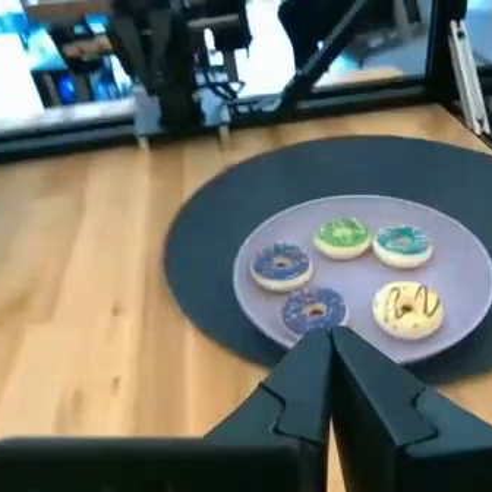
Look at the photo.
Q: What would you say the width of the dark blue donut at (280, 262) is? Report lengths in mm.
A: 45 mm
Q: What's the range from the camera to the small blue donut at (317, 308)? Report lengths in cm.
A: 34.7 cm
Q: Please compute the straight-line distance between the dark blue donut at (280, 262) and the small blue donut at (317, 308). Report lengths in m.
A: 0.059 m
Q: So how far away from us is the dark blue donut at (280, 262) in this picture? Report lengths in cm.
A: 38.7 cm
